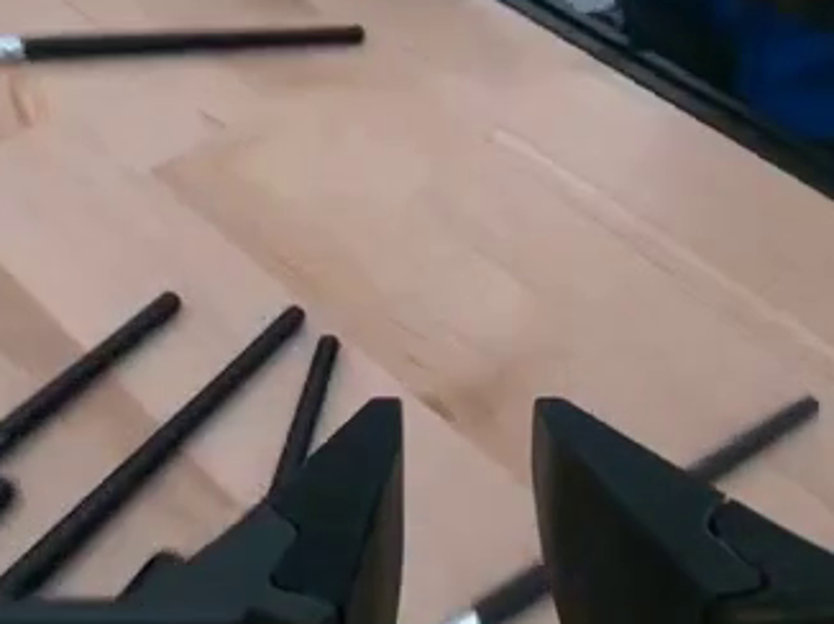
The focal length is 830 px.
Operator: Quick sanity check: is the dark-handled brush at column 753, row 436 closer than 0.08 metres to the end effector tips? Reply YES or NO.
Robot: NO
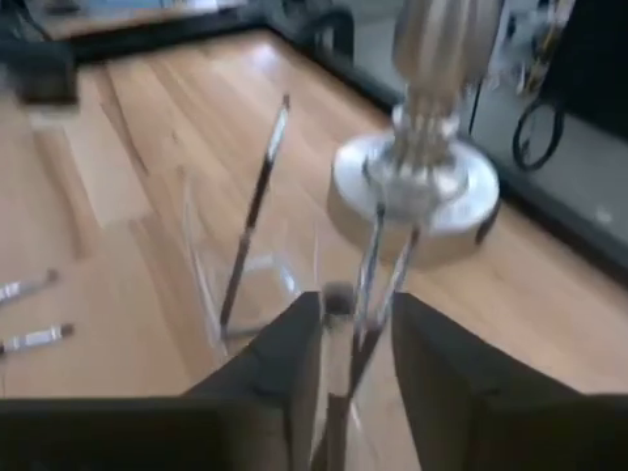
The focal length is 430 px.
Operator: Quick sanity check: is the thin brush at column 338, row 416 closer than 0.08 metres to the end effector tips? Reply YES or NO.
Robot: NO
